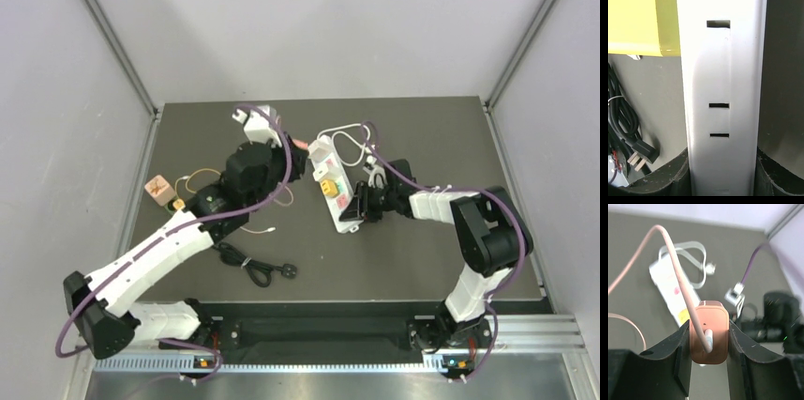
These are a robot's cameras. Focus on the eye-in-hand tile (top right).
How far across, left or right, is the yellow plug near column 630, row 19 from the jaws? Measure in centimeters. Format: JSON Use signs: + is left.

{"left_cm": 4.4}

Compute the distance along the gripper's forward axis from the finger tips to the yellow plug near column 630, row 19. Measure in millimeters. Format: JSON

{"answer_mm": 17}

